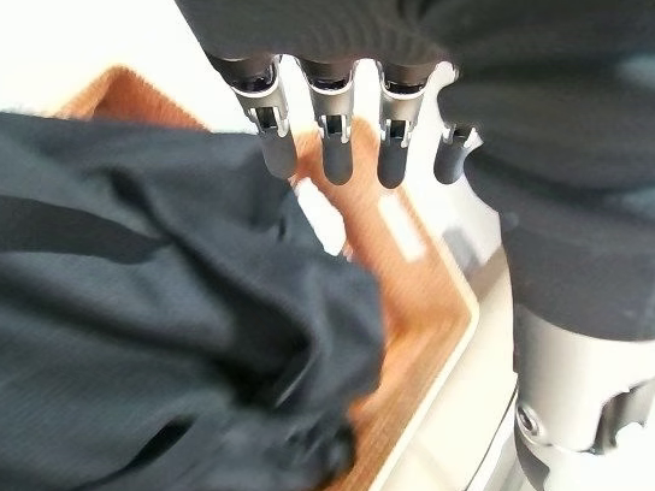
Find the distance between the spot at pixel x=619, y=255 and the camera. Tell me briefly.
Somewhere near 50 millimeters.
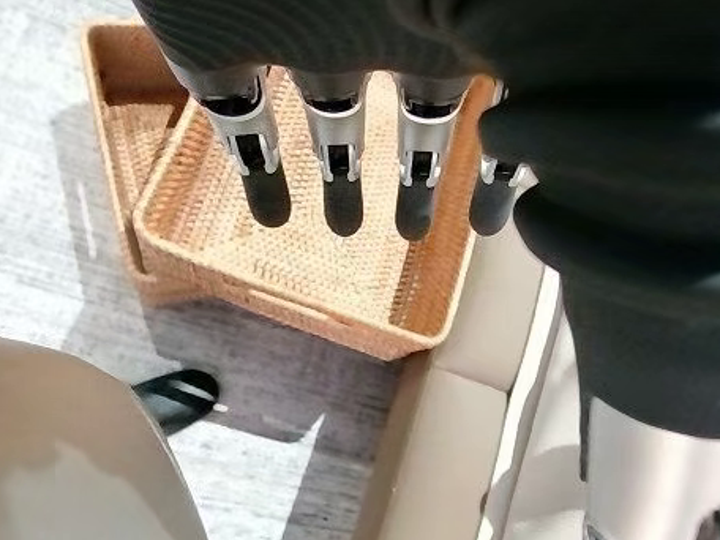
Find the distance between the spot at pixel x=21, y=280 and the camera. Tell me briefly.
Somewhere near 548 millimeters.
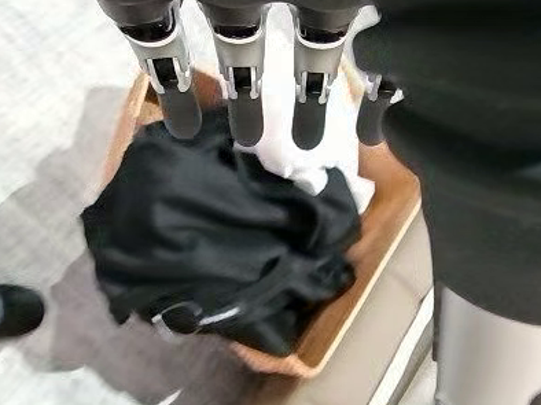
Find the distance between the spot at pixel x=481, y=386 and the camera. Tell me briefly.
Somewhere near 69 millimeters.
